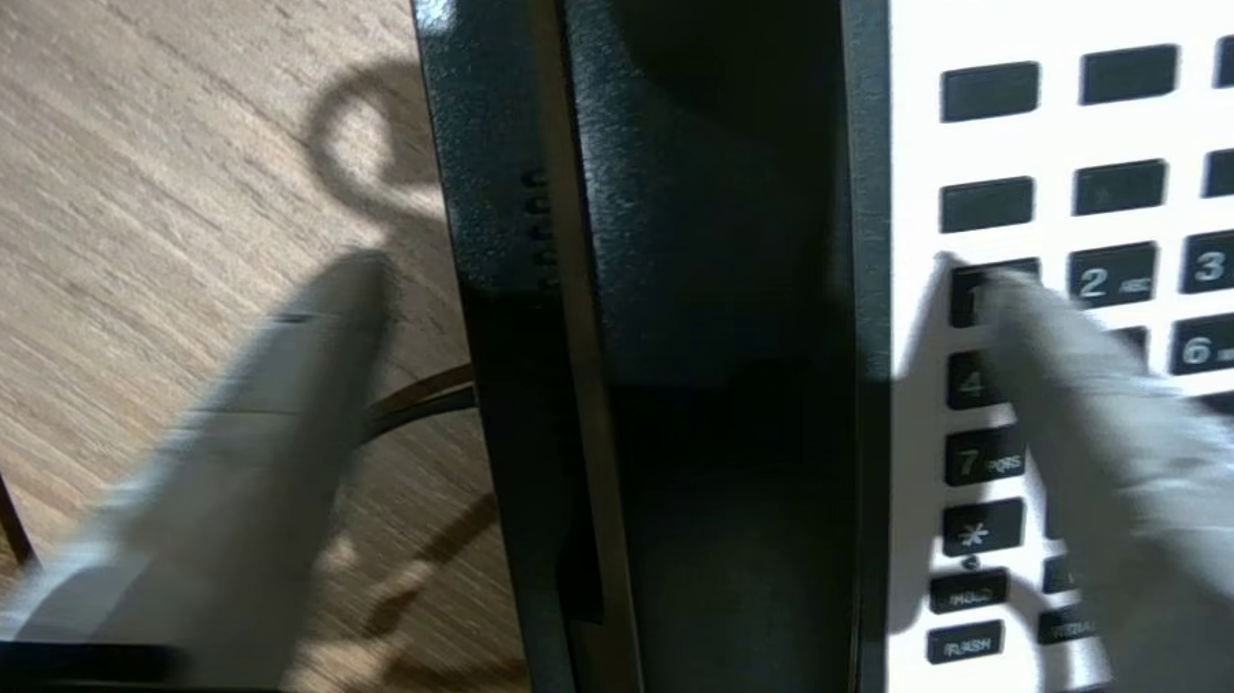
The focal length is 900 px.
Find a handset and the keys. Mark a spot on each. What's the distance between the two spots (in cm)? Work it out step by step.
Handset: pixel (713, 236), depth ~ 11.6 cm
Keys: pixel (1109, 277), depth ~ 14.8 cm
Difference in the image plane ~ 6.9 cm
Depth difference = 14.8 - 11.6 = 3.2 cm
Distance = sqrt(difference in the image plane**2 + depth difference**2) = sqrt(6.9**2 + 3.2**2) = 7.6 cm
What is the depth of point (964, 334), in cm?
14.9
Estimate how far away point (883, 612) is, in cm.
16.7
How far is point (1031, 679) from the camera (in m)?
0.176
